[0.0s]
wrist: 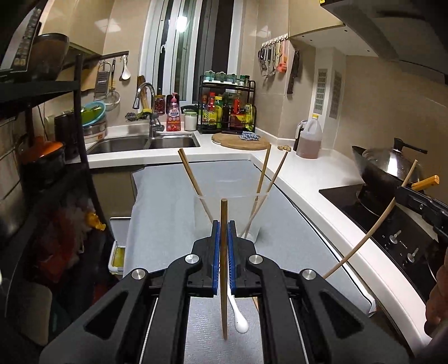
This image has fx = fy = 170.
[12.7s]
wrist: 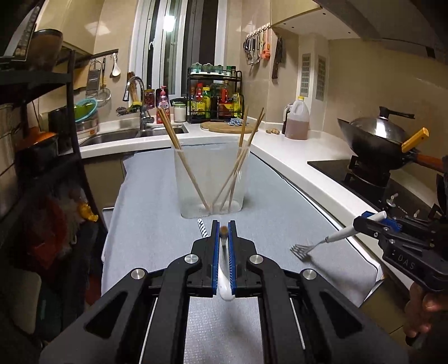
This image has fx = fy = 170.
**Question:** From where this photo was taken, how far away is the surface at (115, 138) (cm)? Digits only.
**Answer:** 93.0

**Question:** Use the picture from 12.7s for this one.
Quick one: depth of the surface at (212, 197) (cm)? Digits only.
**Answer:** 36.5

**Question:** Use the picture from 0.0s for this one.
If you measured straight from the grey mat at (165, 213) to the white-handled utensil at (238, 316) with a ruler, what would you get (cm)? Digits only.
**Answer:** 34.0

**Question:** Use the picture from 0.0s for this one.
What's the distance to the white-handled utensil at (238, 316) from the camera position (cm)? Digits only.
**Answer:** 22.4

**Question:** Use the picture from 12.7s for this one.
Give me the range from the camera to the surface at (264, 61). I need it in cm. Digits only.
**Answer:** 85.9

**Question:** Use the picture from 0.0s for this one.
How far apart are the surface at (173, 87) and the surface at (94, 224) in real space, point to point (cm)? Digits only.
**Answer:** 111.9

